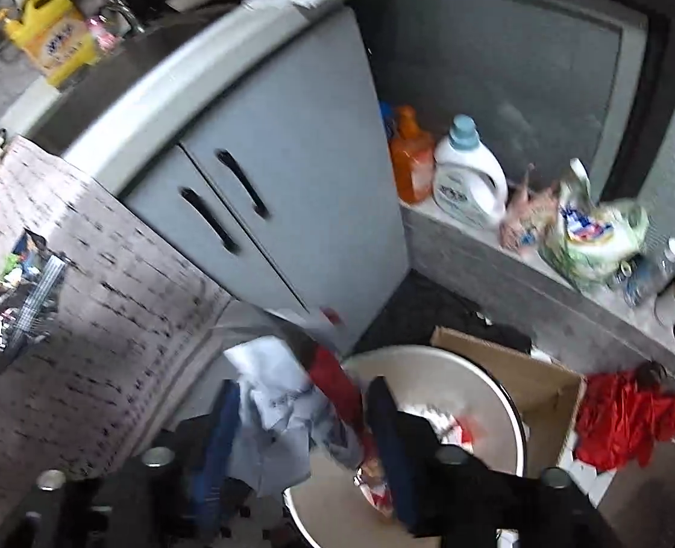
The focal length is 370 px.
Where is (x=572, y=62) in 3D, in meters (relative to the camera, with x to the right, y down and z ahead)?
(0.375, -0.329, 0.420)

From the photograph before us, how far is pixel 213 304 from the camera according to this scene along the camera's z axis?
0.468 meters

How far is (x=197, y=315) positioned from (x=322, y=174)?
0.286 meters

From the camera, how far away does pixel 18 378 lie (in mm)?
264

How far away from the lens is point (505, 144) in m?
0.656

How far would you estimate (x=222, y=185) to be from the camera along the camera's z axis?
420 millimetres

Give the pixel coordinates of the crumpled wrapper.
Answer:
(295, 409)

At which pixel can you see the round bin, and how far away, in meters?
[469, 397], 0.373 meters

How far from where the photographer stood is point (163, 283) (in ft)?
1.274

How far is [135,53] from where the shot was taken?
53.9cm

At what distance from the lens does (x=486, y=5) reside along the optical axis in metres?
0.433

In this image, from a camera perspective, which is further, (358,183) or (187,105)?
(358,183)

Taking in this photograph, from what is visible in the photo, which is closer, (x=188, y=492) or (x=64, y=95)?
(x=188, y=492)

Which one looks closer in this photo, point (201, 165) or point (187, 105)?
point (187, 105)

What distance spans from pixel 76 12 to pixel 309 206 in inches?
25.94

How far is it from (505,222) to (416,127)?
0.257 meters

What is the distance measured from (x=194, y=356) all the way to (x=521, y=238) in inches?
25.13

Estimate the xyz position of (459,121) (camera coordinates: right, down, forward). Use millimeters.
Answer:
(223, -272, 602)

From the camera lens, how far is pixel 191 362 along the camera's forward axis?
0.474 metres
